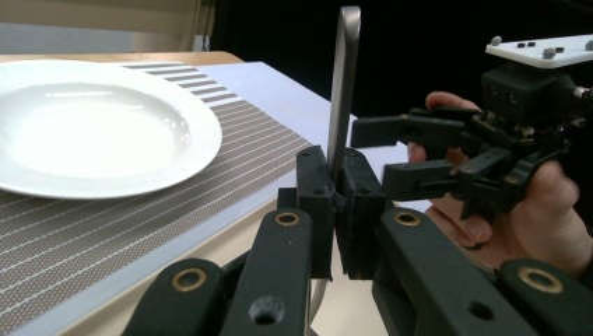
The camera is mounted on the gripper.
**Could you estimate how far the spot at [473, 217] is from the camera?**
The depth of the spot at [473, 217] is 222 millimetres.

**What's the depth of the handle at [346, 84] in this frame?**
The distance between the camera and the handle at [346, 84] comes out to 80 millimetres.

**For the log: distance between the spot at [473, 217] and the handle at [346, 84]?**
A straight line from the spot at [473, 217] to the handle at [346, 84] would be 193 millimetres long.

**Estimate the camera's range to the spot at [9, 177].**
The distance between the camera and the spot at [9, 177] comes out to 188 millimetres.

